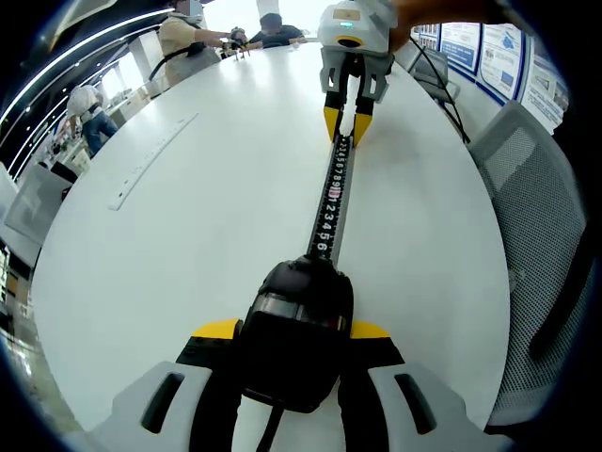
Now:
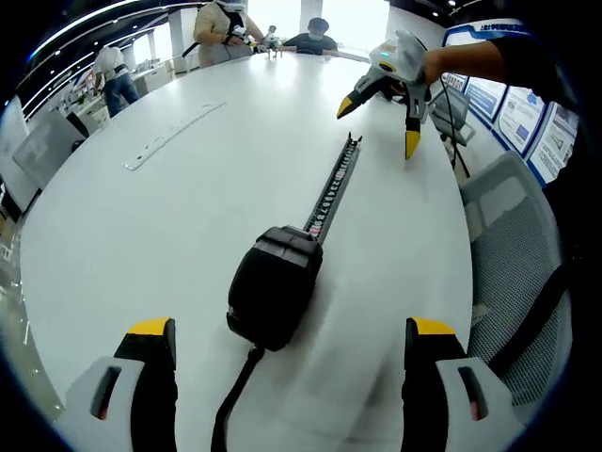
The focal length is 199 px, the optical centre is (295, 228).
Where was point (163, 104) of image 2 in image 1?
[135, 133]
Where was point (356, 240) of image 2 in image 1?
[373, 241]
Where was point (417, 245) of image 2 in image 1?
[441, 229]
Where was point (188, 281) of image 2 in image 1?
[192, 328]
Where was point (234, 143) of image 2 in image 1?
[213, 156]
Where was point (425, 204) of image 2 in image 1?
[439, 179]
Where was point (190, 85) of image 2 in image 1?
[159, 106]
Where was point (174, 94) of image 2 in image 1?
[145, 120]
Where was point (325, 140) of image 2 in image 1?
[313, 129]
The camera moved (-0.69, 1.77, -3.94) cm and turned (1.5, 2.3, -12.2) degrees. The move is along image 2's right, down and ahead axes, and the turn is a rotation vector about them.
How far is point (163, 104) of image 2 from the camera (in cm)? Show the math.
In image 1: (135, 133)
Lens distortion: too large to triangulate
Depth ~ 47.1 cm
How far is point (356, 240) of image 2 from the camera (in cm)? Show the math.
In image 1: (373, 241)
Lens distortion: small
Without the rotation = (373, 241) rotated by (-1.5, -2.3, 12.2) degrees = (359, 261)
Disparity in y = 261 - 240 = 21 px
Pixels from centre = 261 - 228 = 33 px
Depth = (focal length * move down - pixels from centre * move ahead) / disparity = (199 * 1.77 - 33 * (-3.94)) / 21 = (352.23 - (-130.02)) / 21 = 482.25 / 21 = 23.0 cm
